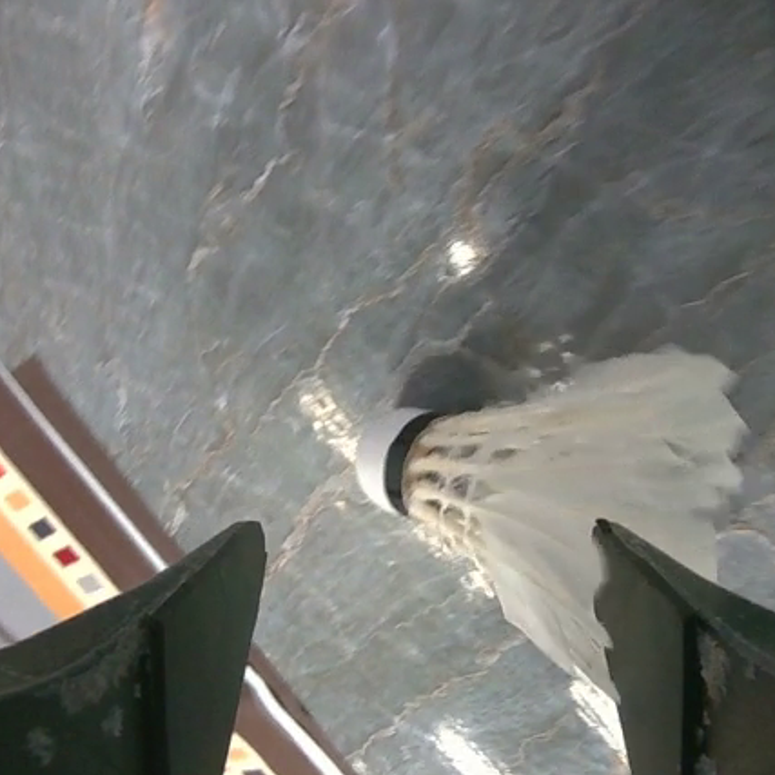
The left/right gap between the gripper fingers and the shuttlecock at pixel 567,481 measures 3 cm right.
